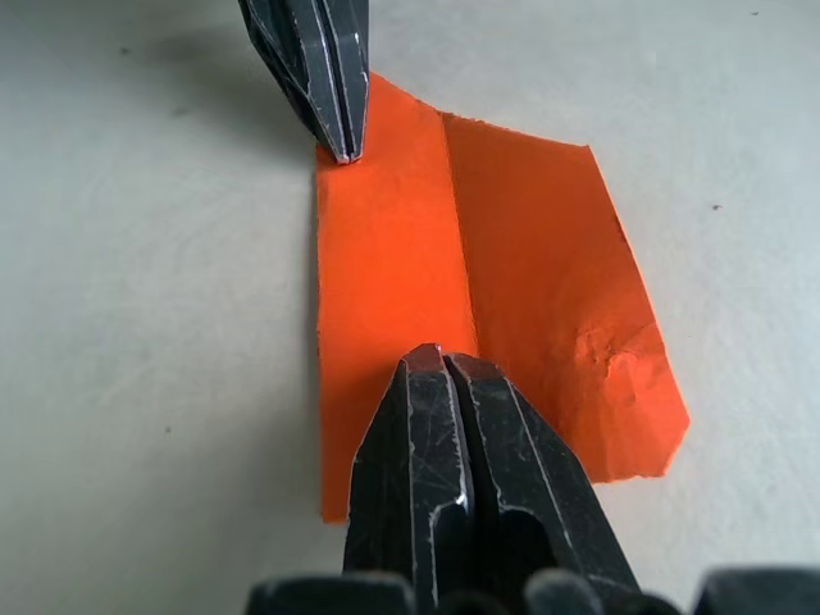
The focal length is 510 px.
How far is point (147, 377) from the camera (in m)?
0.11
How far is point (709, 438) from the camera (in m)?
0.11
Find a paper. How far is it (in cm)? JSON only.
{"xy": [470, 236], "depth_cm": 12.8}
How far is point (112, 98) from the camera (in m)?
0.15
